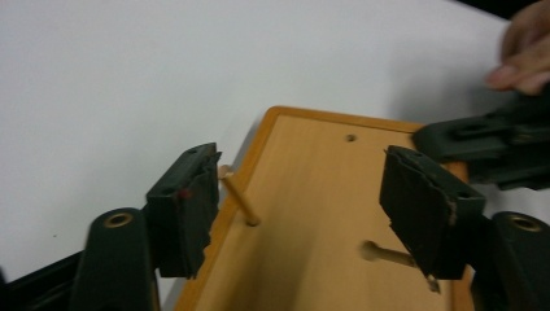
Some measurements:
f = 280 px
The distance from the board at (305, 214) to the spot at pixel (334, 219) is 1.6 centimeters.
From the lens, the board at (305, 214) is about 15.7 centimeters away.
Looking through the camera, the spot at pixel (234, 115) is about 21.3 centimeters away.
The vector from the spot at pixel (182, 51) to the spot at pixel (23, 262) has a length of 18.0 centimeters.
Measured from the camera, the spot at pixel (398, 79) is 27.5 centimeters away.
Measured from the camera, the spot at pixel (88, 103) is 19.5 centimeters away.
The spot at pixel (413, 288) has a depth from the camera of 13.4 centimeters.
